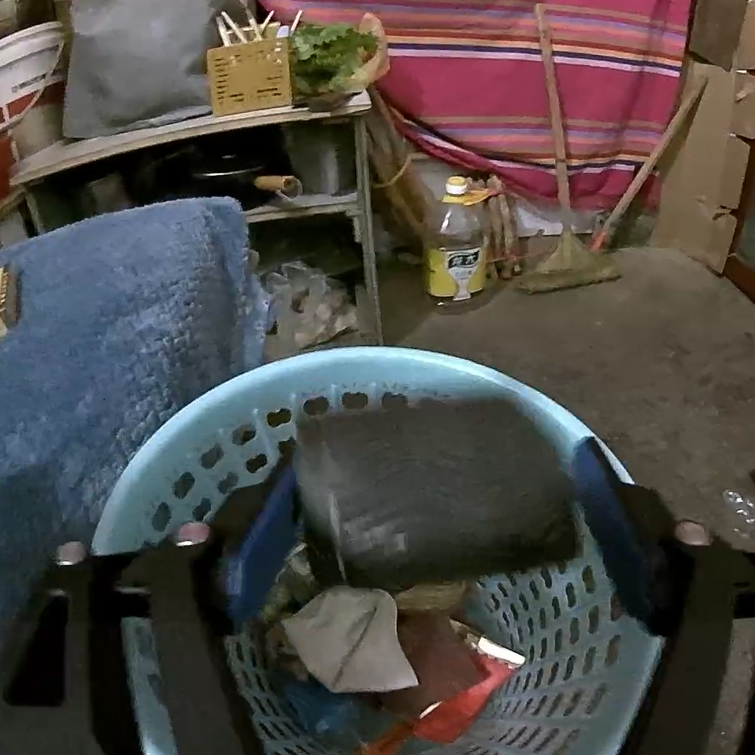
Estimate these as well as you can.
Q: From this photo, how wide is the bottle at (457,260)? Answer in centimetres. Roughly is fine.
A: A gripper closing on the bottle at (457,260) needs an opening of about 12 cm.
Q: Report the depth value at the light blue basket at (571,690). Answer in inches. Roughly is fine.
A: The camera sees the light blue basket at (571,690) at a depth of 6 in.
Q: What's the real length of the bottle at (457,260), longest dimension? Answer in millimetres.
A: The object referred to as the bottle at (457,260) is roughly 331 mm long.
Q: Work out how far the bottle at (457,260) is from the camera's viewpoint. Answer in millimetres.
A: From where the picture was taken, the bottle at (457,260) is about 1067 mm away.
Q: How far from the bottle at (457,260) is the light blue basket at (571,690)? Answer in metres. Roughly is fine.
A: The vector from the light blue basket at (571,690) to the bottle at (457,260) has a length of 0.97 m.
